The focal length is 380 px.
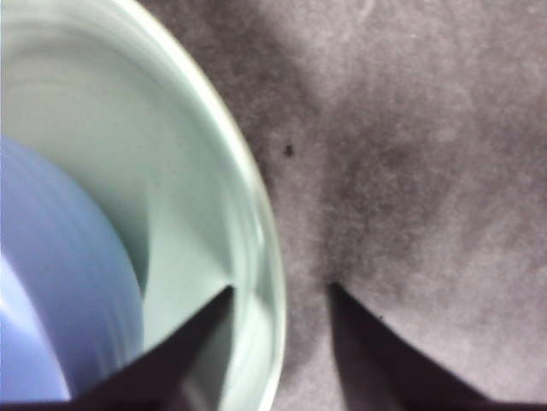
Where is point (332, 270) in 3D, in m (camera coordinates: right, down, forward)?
(0.017, 0.021, 0.123)

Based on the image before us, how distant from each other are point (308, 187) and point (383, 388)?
0.199 feet

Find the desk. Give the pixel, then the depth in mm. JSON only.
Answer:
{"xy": [410, 128], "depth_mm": 104}

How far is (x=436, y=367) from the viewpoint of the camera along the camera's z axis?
0.075 meters

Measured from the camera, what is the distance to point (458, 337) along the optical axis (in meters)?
0.116

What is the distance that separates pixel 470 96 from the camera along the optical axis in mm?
98

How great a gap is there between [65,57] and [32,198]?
6.6 centimetres

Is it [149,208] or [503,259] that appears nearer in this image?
[503,259]

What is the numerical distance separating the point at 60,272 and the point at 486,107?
109mm

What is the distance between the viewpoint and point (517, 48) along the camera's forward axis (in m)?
0.092

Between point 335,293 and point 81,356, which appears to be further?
point 335,293

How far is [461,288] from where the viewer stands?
4.40 inches

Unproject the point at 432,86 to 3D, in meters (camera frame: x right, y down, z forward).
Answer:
(0.039, -0.031, 0.100)

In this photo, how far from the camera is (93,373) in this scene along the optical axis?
88mm

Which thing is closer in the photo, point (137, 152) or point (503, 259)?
point (503, 259)

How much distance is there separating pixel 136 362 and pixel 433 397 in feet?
0.186

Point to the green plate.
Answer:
[255, 215]

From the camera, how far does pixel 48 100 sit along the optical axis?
139 millimetres

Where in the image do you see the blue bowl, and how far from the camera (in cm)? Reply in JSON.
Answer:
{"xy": [51, 292], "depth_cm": 8.2}

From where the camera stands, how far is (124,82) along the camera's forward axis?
0.418 ft
